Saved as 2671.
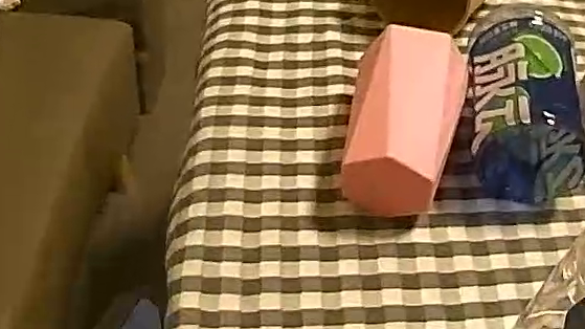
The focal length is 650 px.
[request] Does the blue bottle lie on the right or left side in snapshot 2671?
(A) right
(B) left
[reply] A
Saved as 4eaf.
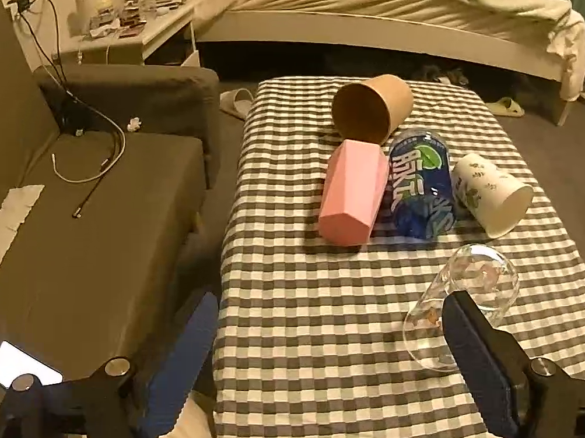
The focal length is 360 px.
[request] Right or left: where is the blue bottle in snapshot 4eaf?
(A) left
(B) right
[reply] B
